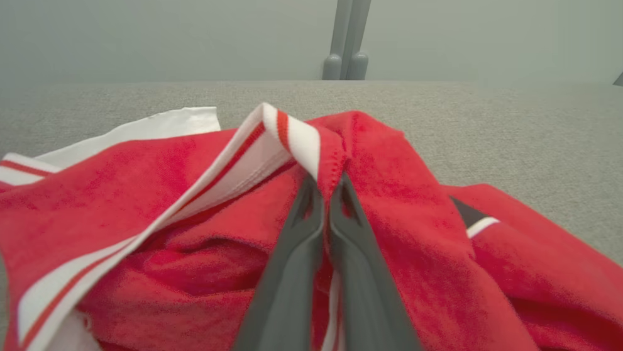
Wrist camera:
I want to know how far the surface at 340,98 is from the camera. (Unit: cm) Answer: 26.4
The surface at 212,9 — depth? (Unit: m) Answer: 0.496
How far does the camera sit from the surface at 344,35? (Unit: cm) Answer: 57.2
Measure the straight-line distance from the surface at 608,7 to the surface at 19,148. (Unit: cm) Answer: 106.1
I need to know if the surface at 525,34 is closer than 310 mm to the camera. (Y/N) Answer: N
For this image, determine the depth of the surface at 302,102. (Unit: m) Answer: 0.254
